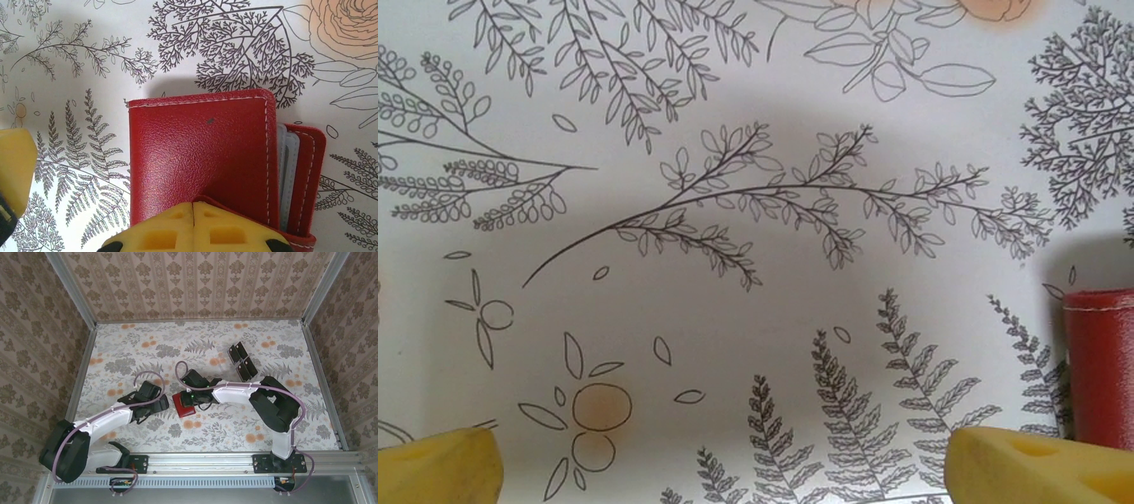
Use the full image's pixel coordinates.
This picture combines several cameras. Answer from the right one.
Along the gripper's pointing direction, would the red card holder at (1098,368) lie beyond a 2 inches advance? Nope
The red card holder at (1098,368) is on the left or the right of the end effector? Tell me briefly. From what I can see, right.
